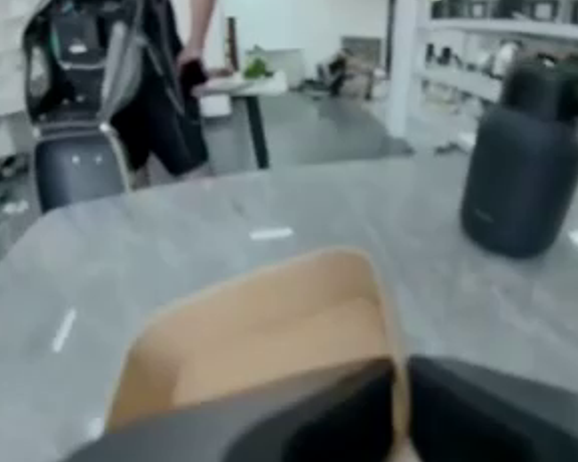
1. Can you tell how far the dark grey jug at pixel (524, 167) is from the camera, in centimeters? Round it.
22 cm
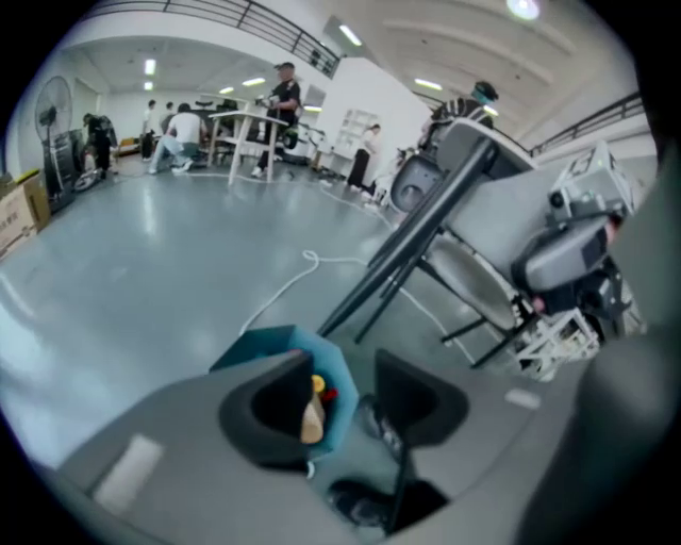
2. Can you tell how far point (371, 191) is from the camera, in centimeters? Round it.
316 cm
